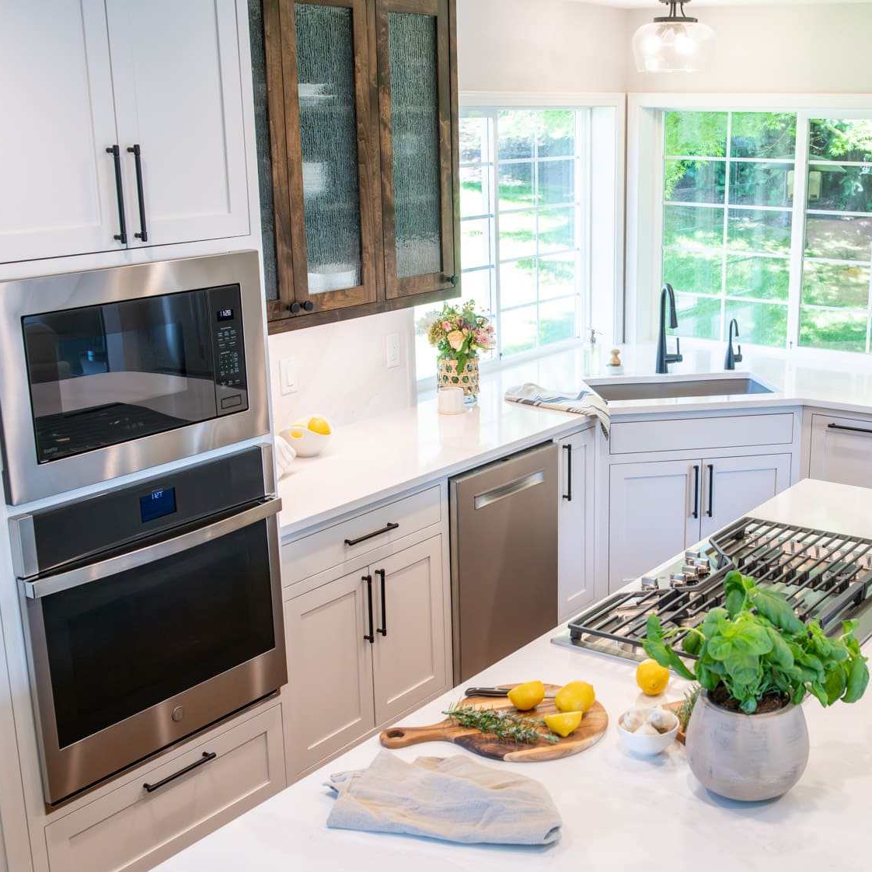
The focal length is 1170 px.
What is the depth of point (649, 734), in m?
1.959
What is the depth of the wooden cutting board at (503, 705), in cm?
196.7
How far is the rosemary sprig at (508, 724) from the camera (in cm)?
198.5
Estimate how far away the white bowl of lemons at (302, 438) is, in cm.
357.8
